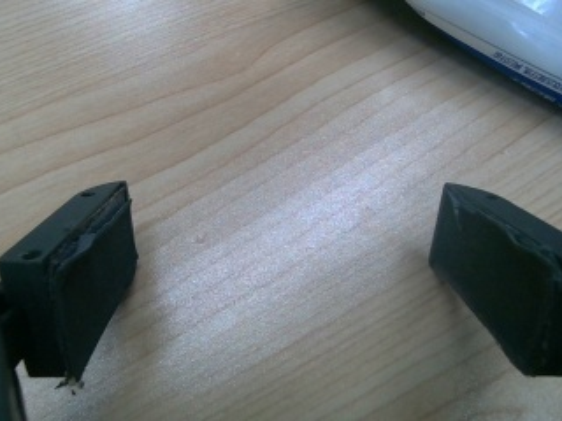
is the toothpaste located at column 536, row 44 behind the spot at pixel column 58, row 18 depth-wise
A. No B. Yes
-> A
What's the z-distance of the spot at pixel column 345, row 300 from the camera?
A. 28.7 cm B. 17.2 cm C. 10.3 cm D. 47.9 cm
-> C
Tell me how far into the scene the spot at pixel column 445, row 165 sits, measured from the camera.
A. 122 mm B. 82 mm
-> A
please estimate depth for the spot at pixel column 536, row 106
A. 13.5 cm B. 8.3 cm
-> A
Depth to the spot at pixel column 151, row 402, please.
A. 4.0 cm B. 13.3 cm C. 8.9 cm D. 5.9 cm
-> C
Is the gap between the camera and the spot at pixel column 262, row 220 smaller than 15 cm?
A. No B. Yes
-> B
